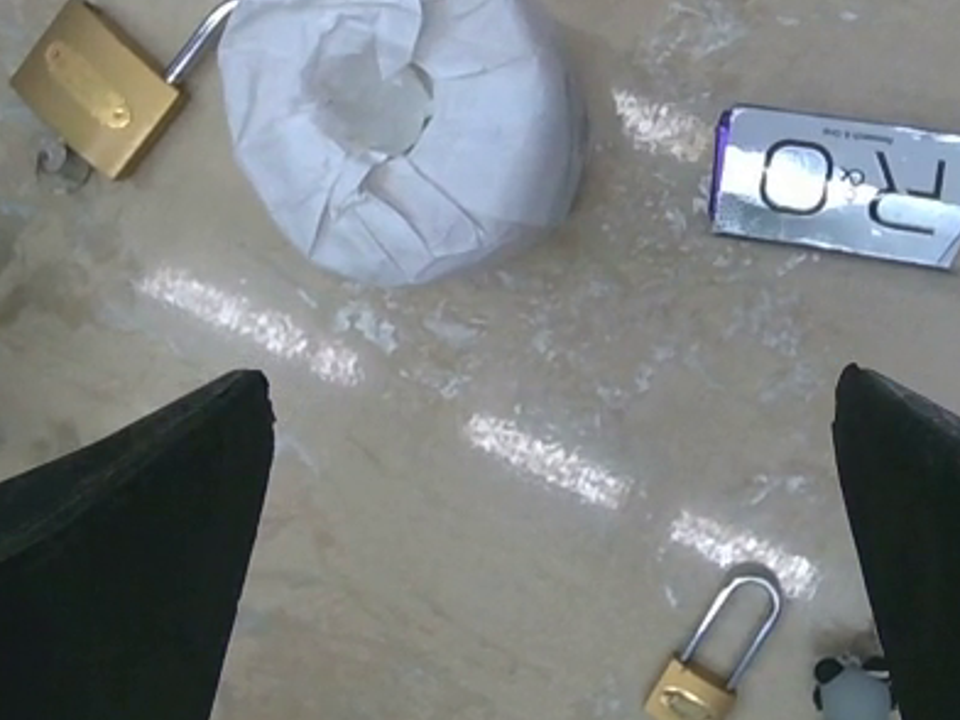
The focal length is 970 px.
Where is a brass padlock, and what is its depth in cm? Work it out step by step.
Pixel: (691, 699)
Opposite edges: (694, 634), (747, 669)
Span in the image = sqrt((747 - 694)^2 + (669 - 634)^2) = 64 px
Physical span: about 2.5 cm
Distance = focal length * physical span / span in the image = 970 * 2.5 / 64 = 37.9 cm
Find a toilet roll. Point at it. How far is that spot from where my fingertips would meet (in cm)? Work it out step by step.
Where the fingertips would meet: at (551, 390), depth: about 14.9 cm
Toilet roll: at (402, 99), depth: about 28.8 cm
Ahead = object depth - fingertip depth = 28.8 - 14.9 = 13.9 cm
Right of the fingertips: about -4.6 cm
Down from the fingertips: about -7.0 cm
Straight-line distance = sqrt(ahead^2 + right^2 + down^2) = sqrt(13.9^2 + (-4.6)^2 + (-7.0)^2) = 16.2 cm
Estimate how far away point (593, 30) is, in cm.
38.6
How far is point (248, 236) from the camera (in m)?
0.416
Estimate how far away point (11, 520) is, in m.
0.086
